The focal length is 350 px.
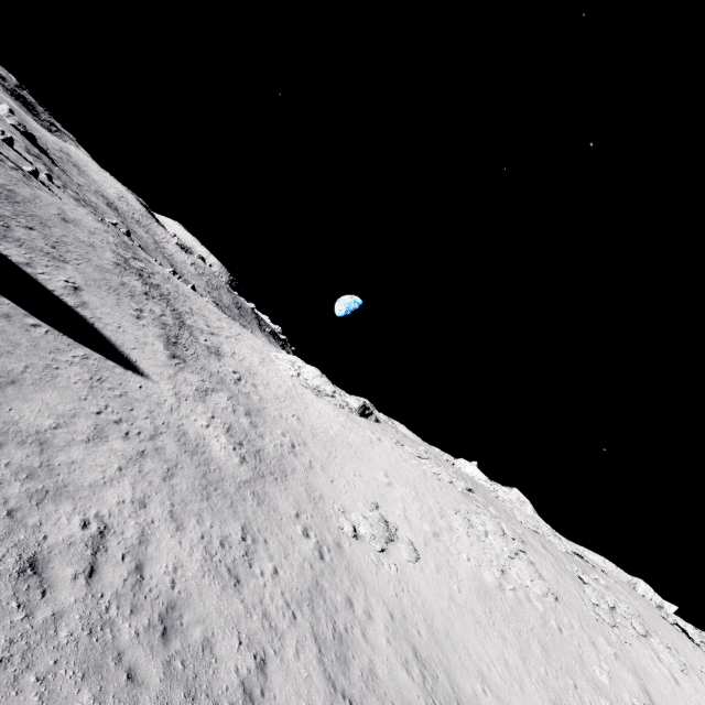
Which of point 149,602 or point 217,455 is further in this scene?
point 217,455

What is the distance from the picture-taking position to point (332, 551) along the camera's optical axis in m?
15.7

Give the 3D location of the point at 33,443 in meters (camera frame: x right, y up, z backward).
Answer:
(-8.59, -2.45, -9.49)

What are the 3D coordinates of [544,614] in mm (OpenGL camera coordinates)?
(11648, -15853, -21359)

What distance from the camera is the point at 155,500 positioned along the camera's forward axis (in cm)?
1092

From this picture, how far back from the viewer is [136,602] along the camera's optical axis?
771cm

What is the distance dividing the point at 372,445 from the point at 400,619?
60.2 feet

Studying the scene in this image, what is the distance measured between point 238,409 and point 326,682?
50.9 ft

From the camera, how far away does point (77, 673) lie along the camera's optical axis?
5.87 metres

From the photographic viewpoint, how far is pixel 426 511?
2556 centimetres

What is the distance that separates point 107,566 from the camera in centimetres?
796

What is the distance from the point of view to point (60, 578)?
6992 millimetres

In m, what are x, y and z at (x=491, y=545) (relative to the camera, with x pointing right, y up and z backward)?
(10.18, -14.12, -25.75)

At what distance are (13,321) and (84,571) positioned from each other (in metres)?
10.8

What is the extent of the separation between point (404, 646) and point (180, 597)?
9.30m

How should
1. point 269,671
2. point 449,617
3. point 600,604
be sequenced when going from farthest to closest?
point 600,604 → point 449,617 → point 269,671

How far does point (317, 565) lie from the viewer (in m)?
14.1

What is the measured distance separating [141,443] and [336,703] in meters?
10.1

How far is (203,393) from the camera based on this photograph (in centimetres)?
2070

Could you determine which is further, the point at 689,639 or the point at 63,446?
the point at 689,639

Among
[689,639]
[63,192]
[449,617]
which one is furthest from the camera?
[63,192]

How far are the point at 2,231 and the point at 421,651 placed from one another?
27.2 m

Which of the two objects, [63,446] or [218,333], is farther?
[218,333]
